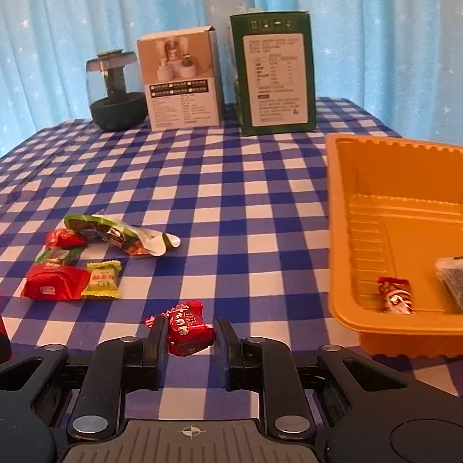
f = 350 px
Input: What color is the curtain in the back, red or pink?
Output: Blue
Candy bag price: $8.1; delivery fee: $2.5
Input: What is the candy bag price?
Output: $8.1
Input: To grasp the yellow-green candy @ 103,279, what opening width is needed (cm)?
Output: 2.6 cm
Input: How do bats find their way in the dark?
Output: Many bats use echolocation, listening for the echoes of their calls.
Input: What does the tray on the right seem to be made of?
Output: Plastic
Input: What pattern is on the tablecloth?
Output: Checkered
